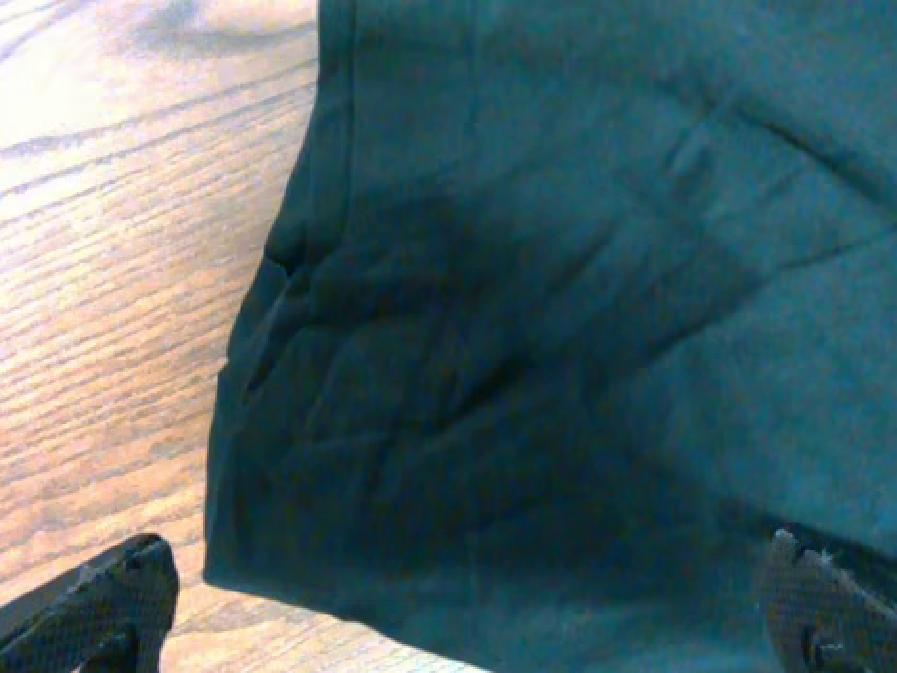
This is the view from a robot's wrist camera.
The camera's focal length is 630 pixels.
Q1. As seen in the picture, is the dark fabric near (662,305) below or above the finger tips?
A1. above

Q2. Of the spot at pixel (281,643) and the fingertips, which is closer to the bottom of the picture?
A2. the spot at pixel (281,643)

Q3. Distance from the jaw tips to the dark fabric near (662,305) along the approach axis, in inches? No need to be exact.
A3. 5 inches

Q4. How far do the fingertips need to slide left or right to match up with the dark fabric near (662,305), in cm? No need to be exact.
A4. right 7 centimetres

